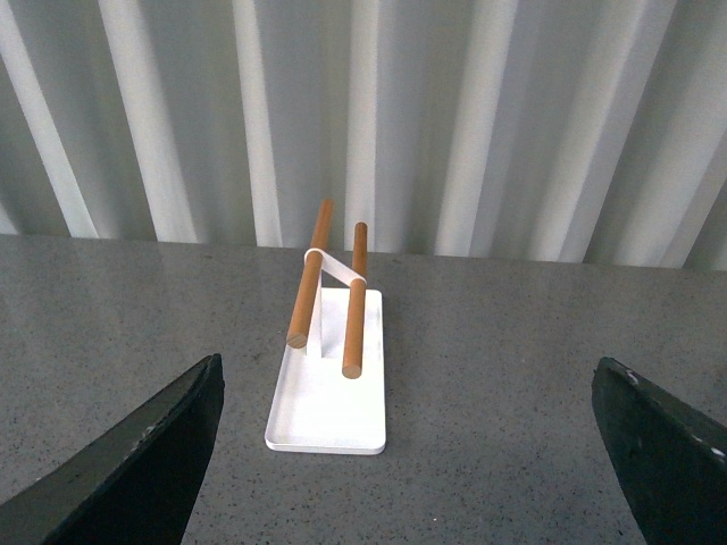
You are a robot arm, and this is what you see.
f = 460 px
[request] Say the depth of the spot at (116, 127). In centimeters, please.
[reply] 64.8
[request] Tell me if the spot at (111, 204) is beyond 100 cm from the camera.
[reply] no
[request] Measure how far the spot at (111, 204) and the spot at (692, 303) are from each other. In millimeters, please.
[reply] 878
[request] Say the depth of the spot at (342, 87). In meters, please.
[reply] 0.602
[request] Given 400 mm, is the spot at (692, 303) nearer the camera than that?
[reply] no
